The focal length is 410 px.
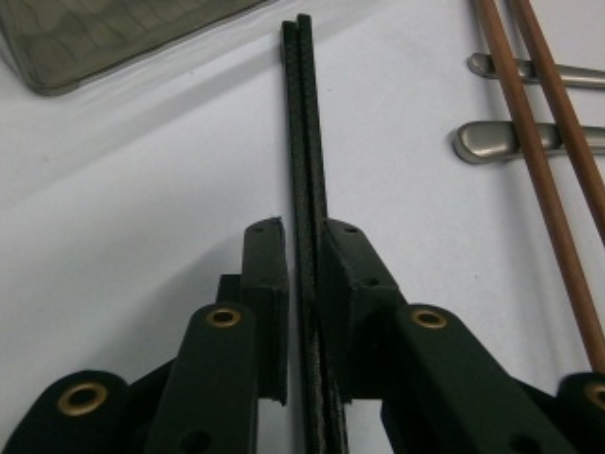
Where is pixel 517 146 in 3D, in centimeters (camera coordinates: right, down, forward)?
(8.3, -3.1, 16.8)

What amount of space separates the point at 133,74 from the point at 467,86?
0.143 meters

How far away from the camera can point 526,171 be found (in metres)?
0.171

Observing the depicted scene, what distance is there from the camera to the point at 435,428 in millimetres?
55

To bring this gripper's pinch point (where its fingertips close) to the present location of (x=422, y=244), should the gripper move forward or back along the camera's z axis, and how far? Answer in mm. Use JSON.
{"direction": "forward", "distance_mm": 28}

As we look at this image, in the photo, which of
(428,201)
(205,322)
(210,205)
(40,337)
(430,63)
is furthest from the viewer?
(430,63)

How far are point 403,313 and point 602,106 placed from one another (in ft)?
0.628

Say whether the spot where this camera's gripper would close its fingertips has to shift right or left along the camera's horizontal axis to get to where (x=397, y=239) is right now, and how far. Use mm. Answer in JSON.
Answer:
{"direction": "right", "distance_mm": 33}

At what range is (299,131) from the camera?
15.2cm

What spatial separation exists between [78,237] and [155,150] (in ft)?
0.128

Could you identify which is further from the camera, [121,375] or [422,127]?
[422,127]

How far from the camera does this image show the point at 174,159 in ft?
0.445

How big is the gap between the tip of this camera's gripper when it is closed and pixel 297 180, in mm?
35

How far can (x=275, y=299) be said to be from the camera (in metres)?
0.074

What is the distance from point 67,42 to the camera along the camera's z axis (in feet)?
0.404

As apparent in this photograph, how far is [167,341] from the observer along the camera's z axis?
10.8 centimetres

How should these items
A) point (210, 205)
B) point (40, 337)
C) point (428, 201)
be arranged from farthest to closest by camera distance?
point (428, 201), point (210, 205), point (40, 337)

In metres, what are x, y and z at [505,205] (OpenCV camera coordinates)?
(0.075, -0.008, 0.160)

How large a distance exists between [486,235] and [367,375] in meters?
0.094

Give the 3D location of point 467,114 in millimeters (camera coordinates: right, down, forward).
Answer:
(69, -48, 180)

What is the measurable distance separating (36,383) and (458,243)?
0.133m

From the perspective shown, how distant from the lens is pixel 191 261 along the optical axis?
0.393 ft

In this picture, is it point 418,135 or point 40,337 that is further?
point 418,135

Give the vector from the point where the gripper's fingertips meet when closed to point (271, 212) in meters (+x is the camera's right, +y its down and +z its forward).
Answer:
(-0.009, -0.012, 0.020)

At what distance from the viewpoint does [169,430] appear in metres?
0.047

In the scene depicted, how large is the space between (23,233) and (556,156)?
19.8cm
